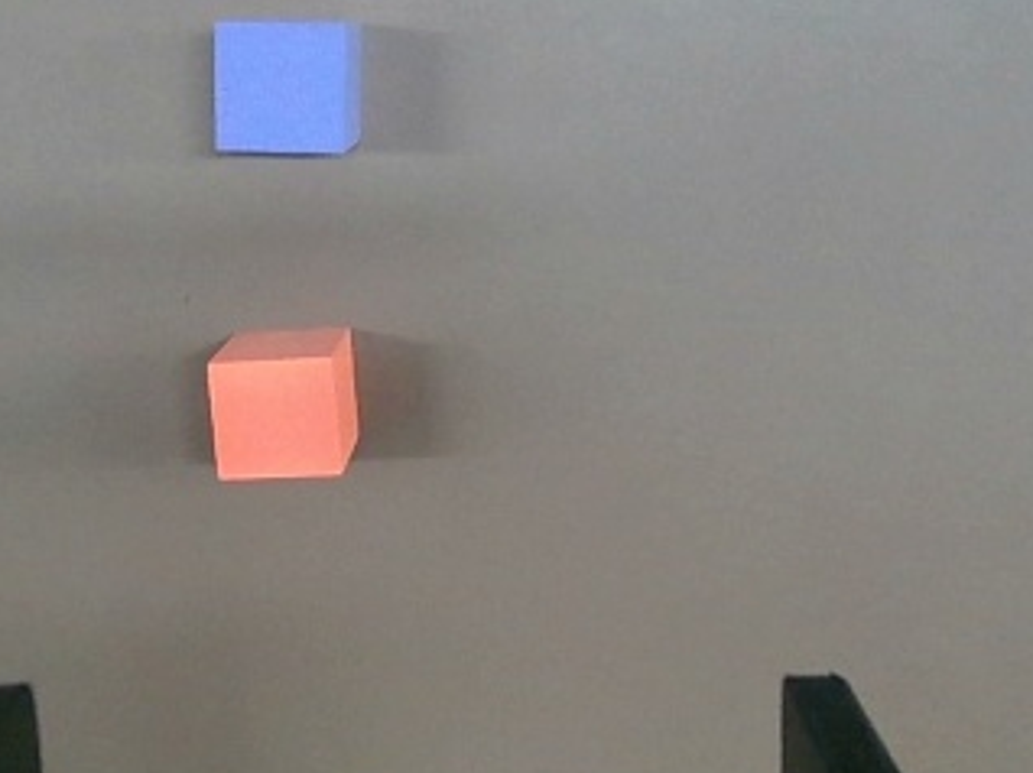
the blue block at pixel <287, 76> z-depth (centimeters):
58.5
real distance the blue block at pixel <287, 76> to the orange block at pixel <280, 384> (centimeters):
14.9
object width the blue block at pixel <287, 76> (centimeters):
6.7
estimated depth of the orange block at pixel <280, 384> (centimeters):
61.1
